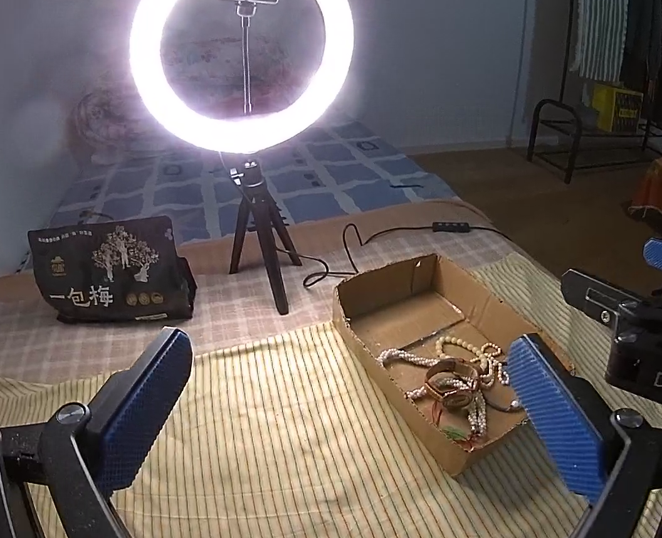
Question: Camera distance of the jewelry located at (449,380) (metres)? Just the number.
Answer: 0.406

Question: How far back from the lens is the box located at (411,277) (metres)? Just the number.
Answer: 0.523

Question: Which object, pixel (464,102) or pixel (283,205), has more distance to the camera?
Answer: pixel (464,102)

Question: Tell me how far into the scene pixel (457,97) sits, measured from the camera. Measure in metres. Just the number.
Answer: 1.846

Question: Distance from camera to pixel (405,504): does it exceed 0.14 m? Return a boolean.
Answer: True

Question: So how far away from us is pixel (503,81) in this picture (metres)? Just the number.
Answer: 1.851

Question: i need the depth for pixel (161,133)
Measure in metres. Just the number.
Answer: 1.073

